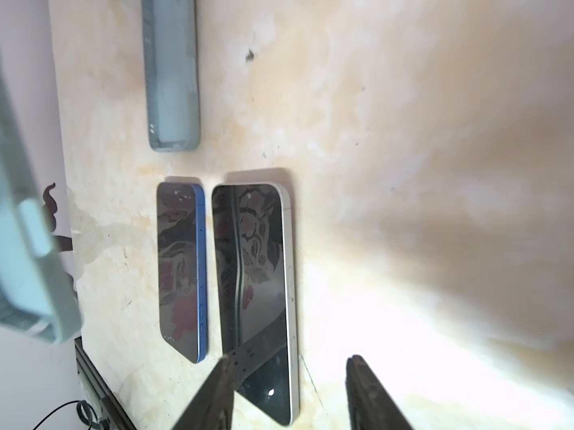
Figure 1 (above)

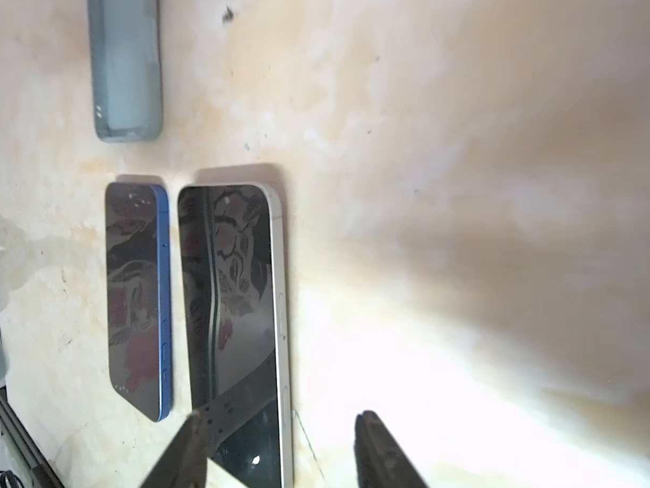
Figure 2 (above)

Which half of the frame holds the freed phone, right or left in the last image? Left.
